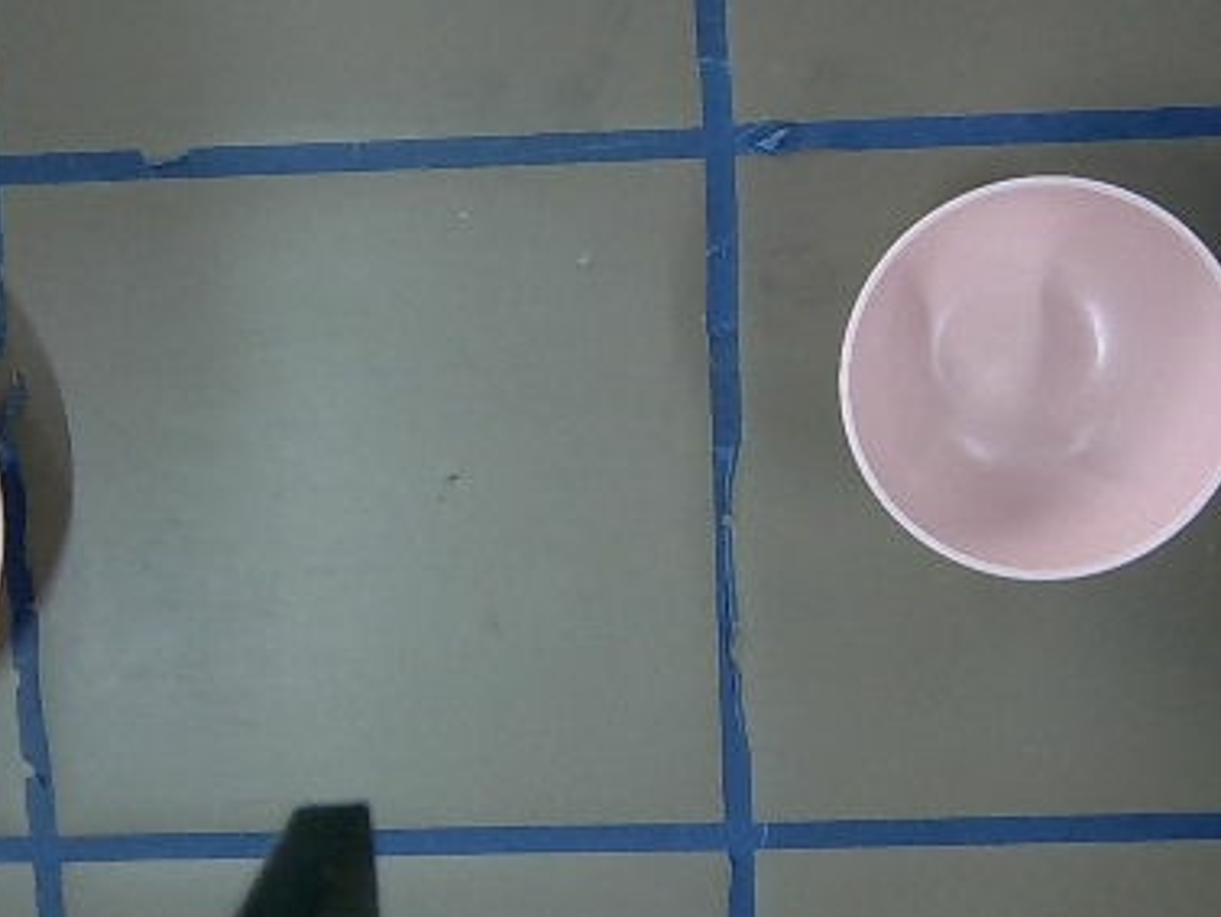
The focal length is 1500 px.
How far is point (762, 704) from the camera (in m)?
0.51
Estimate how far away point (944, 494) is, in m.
0.47
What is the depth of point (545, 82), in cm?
48.3
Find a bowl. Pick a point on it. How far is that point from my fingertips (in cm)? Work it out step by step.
Where the fingertips would meet: at (824, 832), depth ≈ 16.0 cm
Bowl: at (1047, 351), depth ≈ 48.4 cm
Forward = object depth - fingertip depth = 48.4 - 16.0 = 32.4 cm
Right of the fingertips ≈ 9.6 cm
Down from the fingertips ≈ -3.8 cm
Straight-line distance = √(forward² + right² + down²) = √(32.4² + 9.6² + (-3.8)²) = 34.0 cm
